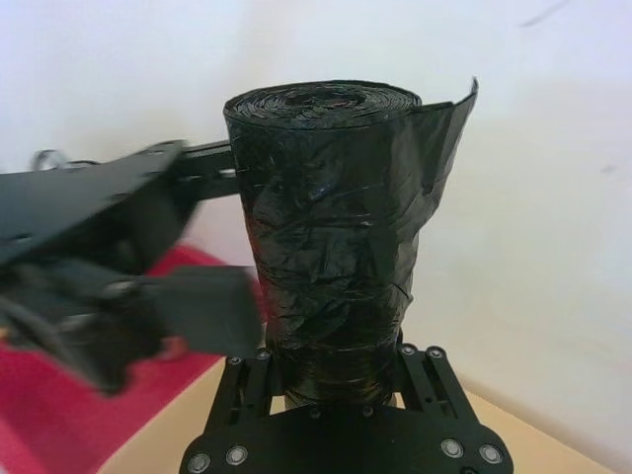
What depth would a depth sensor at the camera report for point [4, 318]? 3.6 inches
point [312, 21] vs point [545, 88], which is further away point [312, 21]
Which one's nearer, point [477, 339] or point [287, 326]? point [287, 326]
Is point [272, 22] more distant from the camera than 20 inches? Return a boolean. false
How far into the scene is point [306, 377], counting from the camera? 5.2 inches
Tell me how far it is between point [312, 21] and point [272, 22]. 1.5 inches
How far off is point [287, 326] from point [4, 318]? 2.8 inches
